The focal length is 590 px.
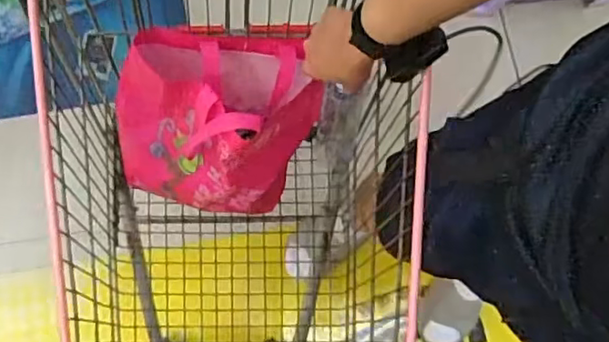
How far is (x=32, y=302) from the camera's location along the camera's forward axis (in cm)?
130.3

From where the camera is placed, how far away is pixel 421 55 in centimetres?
62.7

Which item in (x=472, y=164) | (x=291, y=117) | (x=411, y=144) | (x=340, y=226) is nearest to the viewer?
(x=472, y=164)

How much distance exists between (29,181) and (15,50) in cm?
32.7

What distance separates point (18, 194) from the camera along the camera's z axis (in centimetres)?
135.6

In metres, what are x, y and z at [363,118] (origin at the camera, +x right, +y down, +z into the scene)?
(0.084, -0.079, 0.892)

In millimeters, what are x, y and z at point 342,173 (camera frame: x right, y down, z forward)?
(60, 2, 1013)

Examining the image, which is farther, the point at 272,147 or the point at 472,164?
the point at 272,147

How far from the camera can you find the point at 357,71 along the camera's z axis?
26.38 inches

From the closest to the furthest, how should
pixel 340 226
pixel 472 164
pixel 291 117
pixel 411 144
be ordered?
pixel 472 164
pixel 411 144
pixel 291 117
pixel 340 226

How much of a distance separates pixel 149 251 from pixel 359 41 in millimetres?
530

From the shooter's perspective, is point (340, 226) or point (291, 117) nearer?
point (291, 117)

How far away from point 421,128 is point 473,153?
122mm

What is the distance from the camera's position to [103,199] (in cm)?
84.0

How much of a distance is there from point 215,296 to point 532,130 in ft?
2.017

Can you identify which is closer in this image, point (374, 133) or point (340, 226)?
point (374, 133)

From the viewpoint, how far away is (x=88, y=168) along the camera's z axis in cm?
78.8

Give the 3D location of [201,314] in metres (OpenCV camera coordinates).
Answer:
(-0.166, 0.227, 0.938)

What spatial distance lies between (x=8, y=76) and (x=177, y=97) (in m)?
0.850

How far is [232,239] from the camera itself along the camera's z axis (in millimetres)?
973

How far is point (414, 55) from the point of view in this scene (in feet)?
2.047

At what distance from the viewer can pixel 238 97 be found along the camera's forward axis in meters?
0.870

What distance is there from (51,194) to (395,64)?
401 millimetres
